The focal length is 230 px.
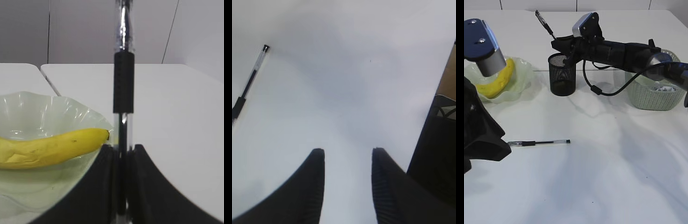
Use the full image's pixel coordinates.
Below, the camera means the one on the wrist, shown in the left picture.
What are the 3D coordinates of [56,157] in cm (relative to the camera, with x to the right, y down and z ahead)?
(-6.9, 5.7, 29.3)

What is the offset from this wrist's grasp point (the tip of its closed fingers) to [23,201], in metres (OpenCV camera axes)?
(-0.105, 0.081, 0.149)

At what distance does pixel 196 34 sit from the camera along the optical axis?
0.925m

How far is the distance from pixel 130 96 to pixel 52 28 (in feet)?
4.111

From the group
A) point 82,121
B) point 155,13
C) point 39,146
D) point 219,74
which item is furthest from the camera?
point 155,13

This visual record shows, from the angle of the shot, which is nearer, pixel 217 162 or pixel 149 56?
pixel 217 162

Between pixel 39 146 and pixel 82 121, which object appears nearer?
pixel 39 146

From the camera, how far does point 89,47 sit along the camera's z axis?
1.348m

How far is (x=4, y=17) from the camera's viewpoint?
3.501 feet

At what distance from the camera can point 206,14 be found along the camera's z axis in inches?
34.34

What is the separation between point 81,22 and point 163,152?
105.9cm

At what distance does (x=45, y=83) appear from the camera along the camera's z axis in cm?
56.3

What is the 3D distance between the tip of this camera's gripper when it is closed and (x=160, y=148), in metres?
0.302

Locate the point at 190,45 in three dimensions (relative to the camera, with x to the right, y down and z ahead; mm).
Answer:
(336, -283, 958)

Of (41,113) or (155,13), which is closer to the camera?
(41,113)

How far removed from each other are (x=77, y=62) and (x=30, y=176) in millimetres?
1137

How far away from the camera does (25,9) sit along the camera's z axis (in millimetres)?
1109

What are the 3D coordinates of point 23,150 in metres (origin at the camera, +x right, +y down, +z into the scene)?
(-0.106, 0.047, 0.286)

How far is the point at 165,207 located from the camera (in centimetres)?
6.7

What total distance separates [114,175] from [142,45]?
48.57 inches

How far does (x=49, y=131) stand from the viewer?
1.236ft

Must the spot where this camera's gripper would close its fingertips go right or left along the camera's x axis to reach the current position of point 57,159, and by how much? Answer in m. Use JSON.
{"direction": "left", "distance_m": 0.073}

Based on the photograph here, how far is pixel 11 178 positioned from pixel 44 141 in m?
0.059

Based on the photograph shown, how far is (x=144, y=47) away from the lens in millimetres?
1251

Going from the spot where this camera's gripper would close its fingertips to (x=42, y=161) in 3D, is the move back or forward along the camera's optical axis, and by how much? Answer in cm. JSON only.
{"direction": "forward", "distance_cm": 16.7}

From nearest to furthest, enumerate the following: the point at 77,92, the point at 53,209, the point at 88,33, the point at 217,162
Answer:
the point at 53,209
the point at 217,162
the point at 77,92
the point at 88,33

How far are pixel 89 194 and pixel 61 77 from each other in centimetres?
57.5
